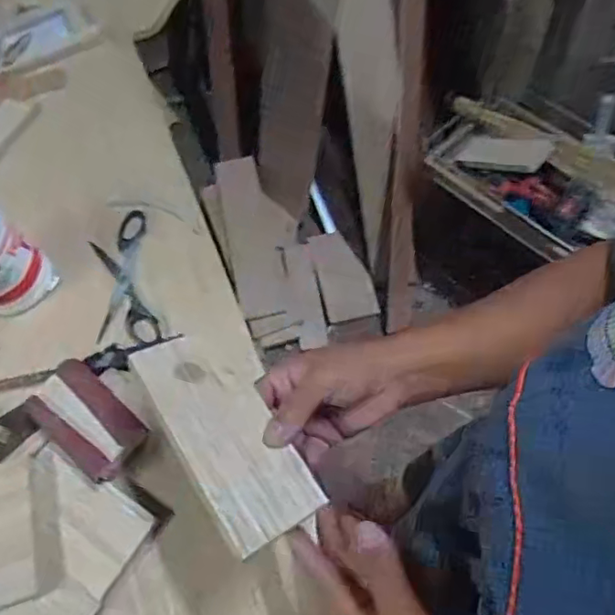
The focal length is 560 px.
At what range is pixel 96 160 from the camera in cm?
71.4

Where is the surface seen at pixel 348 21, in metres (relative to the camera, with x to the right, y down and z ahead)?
(0.074, -0.514, 1.004)

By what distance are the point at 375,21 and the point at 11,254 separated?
802mm

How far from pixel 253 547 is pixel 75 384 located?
0.25m

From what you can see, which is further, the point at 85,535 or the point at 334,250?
the point at 334,250

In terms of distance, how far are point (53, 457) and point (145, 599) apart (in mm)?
141

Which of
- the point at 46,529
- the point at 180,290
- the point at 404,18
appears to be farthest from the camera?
the point at 404,18

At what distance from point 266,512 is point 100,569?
186 mm

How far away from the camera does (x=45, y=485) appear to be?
46.5 cm

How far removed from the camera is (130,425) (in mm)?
476

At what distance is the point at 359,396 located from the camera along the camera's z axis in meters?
0.40

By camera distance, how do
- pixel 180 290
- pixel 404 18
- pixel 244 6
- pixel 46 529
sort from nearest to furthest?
pixel 46 529 → pixel 180 290 → pixel 404 18 → pixel 244 6

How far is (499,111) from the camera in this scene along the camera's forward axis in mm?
1205

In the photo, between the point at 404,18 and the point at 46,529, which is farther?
the point at 404,18

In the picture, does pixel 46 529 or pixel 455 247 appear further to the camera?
pixel 455 247

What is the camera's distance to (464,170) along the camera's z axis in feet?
3.82

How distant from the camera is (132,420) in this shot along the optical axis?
0.48 m

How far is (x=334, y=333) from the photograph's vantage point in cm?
141.6

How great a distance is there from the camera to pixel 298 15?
108.6 centimetres

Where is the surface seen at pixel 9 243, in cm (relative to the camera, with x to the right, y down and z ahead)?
(-27.7, -5.9, 51.8)

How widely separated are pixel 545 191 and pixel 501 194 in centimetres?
7.9

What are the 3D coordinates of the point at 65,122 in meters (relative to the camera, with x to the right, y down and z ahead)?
(-0.304, -0.232, 0.701)

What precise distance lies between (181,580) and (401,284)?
1087 mm
